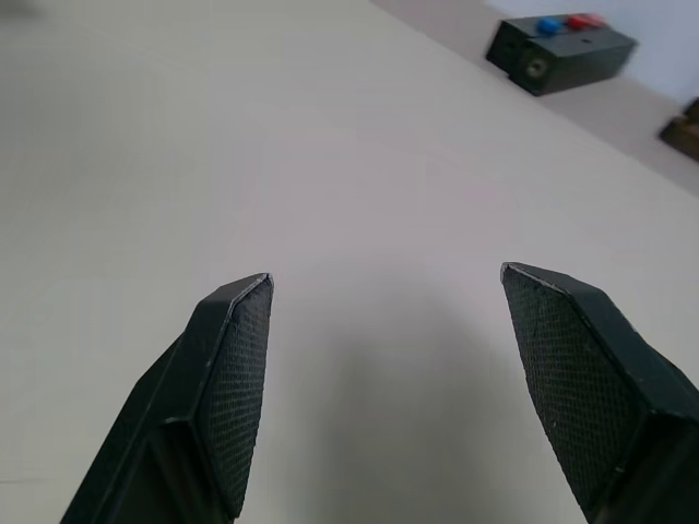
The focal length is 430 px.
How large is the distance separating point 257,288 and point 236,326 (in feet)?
0.054

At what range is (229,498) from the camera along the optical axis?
6.7cm

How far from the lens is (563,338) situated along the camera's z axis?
0.073 m

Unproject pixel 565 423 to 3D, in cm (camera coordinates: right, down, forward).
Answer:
(3.8, 2.8, 7.3)

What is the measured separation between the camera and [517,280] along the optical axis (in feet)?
0.318

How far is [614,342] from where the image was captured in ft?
0.209

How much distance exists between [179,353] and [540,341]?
2.59 inches

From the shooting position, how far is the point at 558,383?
75 millimetres

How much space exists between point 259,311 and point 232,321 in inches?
0.65

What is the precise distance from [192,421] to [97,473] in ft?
0.046

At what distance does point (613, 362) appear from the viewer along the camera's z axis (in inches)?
2.42

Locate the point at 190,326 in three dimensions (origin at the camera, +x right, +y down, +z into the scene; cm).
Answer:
(-2.5, 1.1, 7.0)

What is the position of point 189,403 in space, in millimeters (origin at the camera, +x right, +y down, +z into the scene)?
(-21, 20, 59)

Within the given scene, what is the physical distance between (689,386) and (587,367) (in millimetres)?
13

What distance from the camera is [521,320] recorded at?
0.094 m

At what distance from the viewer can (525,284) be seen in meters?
0.091

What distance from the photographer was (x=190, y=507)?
0.062 metres

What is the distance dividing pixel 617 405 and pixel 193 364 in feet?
0.202
